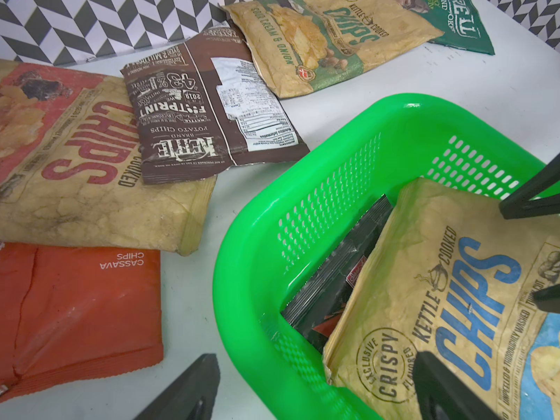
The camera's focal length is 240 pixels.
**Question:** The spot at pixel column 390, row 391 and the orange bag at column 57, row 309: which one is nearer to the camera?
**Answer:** The spot at pixel column 390, row 391.

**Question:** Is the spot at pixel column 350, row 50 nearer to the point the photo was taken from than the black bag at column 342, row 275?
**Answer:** No.

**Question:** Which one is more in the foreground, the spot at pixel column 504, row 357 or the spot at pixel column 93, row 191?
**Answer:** The spot at pixel column 504, row 357.

